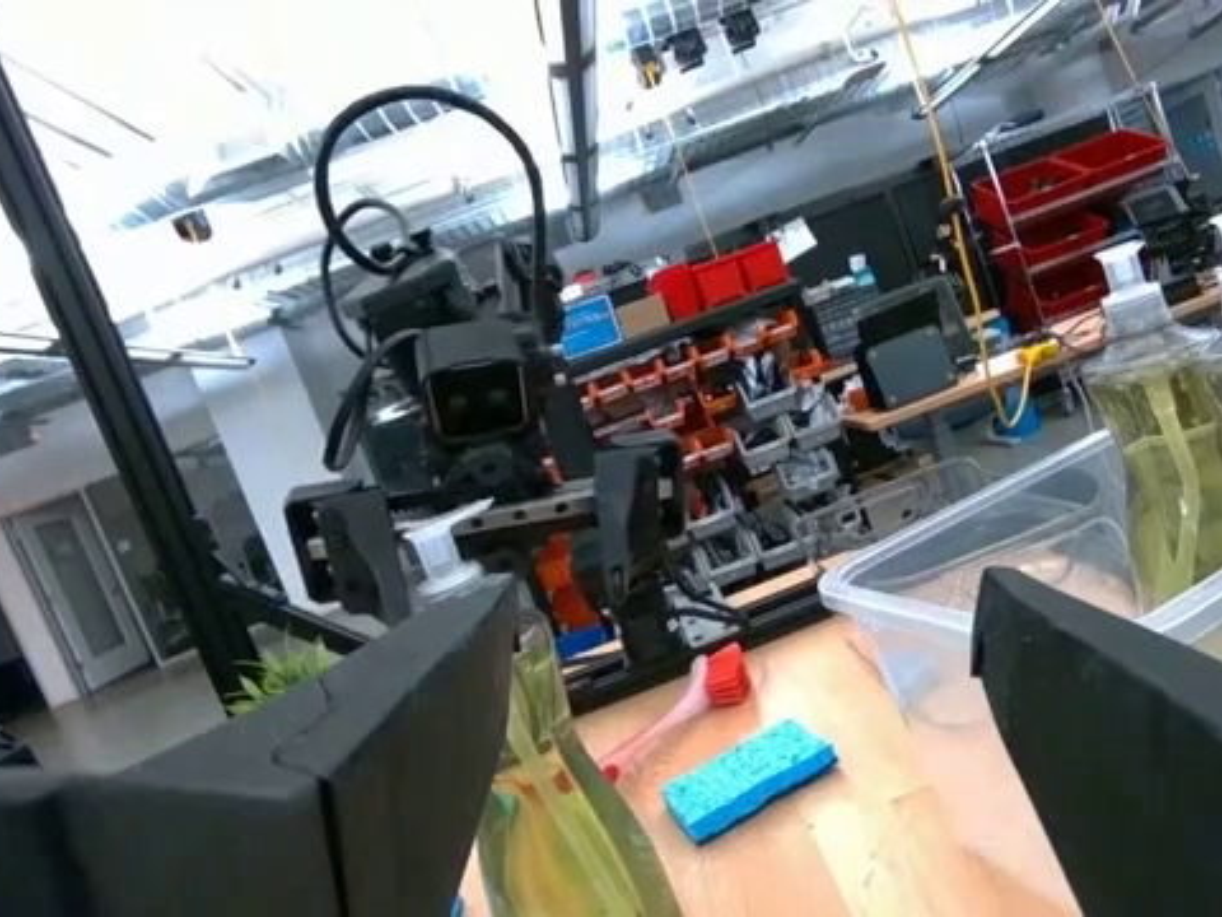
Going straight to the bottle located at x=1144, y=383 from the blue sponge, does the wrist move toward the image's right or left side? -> Right.
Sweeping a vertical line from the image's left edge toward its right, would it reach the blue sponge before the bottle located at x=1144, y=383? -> Yes.
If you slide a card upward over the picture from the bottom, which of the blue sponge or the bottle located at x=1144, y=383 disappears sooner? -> The blue sponge.
